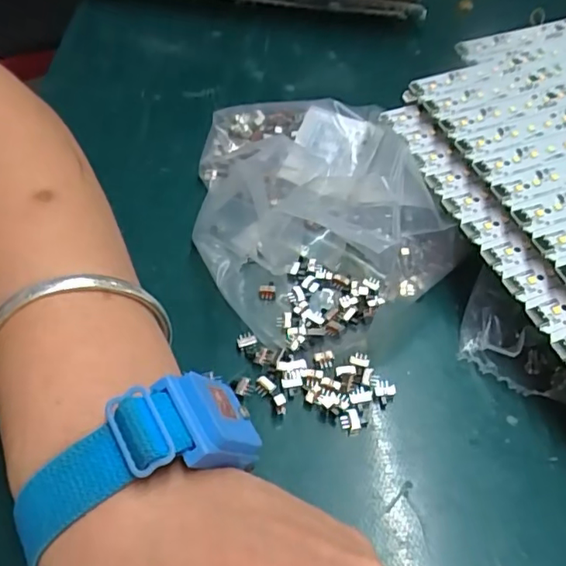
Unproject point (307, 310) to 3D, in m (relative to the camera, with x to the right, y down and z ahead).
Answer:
(0.012, 0.014, 0.273)

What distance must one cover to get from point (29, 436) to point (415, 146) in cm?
23.6

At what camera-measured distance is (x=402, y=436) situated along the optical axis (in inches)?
9.24

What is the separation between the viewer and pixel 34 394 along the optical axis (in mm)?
158

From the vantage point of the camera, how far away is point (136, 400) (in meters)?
0.151

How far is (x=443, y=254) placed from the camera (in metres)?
0.292

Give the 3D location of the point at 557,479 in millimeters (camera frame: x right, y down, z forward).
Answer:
(112, 80, 224)

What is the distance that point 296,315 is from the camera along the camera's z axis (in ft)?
0.888

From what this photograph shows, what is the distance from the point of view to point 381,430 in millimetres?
237

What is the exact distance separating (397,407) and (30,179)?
0.577ft

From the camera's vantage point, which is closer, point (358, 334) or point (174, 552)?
point (174, 552)

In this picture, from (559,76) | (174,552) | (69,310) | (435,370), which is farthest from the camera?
(559,76)

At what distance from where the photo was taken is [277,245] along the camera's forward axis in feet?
0.966

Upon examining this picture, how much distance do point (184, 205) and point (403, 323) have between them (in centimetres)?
14.7

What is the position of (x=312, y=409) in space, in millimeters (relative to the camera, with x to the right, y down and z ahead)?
(13, 56, 243)

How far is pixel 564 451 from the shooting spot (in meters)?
0.231

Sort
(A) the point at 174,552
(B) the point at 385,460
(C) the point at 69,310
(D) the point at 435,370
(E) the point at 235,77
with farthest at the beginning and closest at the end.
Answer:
(E) the point at 235,77 > (D) the point at 435,370 > (B) the point at 385,460 > (C) the point at 69,310 > (A) the point at 174,552

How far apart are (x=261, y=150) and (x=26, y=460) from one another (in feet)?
0.758

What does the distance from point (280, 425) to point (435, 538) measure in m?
0.075

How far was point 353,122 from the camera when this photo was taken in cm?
34.5

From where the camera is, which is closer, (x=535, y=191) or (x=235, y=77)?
(x=535, y=191)

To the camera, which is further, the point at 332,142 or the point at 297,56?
the point at 297,56
